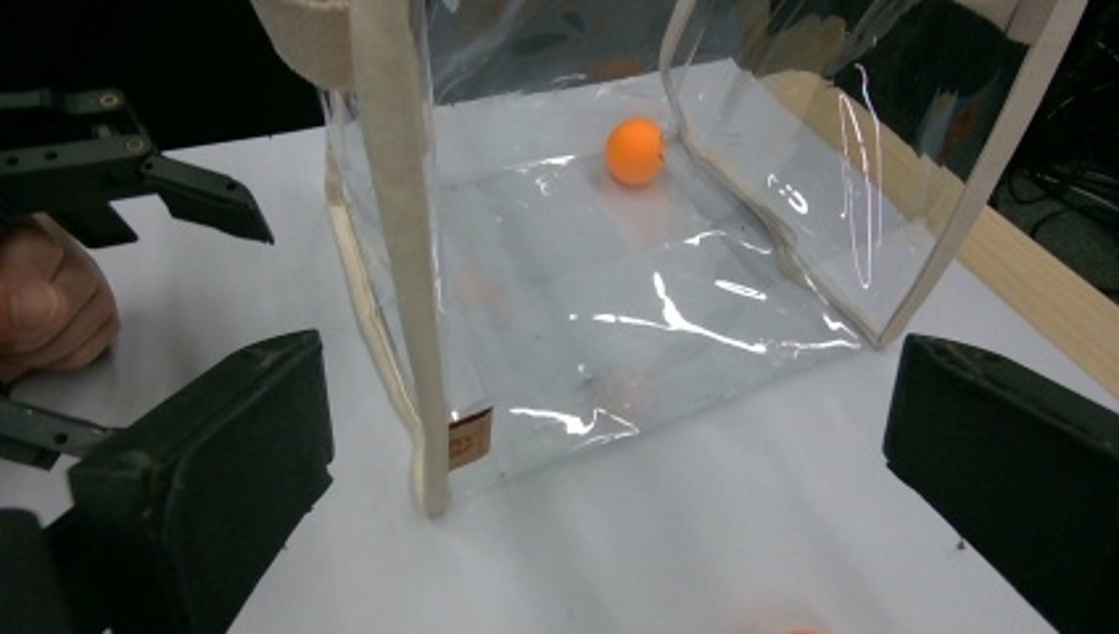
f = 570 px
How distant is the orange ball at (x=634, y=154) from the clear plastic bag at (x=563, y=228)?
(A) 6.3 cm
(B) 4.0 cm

(A) 6.3 cm

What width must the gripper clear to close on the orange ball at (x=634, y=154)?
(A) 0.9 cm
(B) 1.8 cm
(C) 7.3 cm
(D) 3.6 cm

(D) 3.6 cm

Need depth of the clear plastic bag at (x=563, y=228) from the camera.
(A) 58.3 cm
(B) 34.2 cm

(B) 34.2 cm

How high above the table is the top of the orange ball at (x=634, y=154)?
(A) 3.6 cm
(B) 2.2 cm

(A) 3.6 cm

